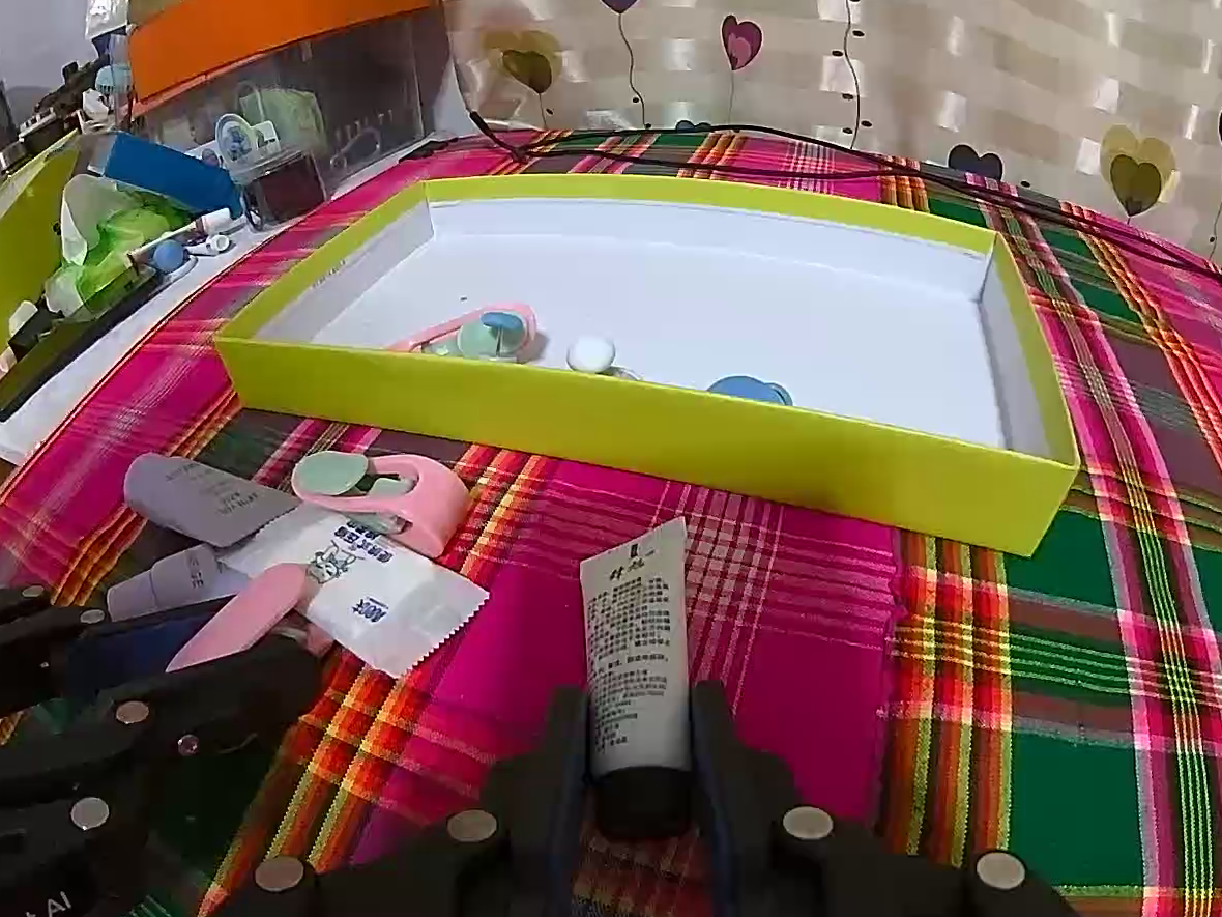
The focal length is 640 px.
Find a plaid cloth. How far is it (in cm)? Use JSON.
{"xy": [1164, 691], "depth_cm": 12.0}
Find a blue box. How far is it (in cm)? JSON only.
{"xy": [165, 168], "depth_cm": 33.9}
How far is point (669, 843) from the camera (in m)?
0.113
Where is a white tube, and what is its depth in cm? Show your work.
Pixel: (641, 650)
Edges: (586, 681), (690, 679)
Span in pixels = sqrt((690 - 586)**2 + (681 - 679)**2) = 104 px
Actual span ~ 2.1 cm
Distance from the camera = focal length * actual span / span in pixels = 640 * 2.1 / 104 = 12.9 cm
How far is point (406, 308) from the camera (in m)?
0.249
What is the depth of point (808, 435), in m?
0.146
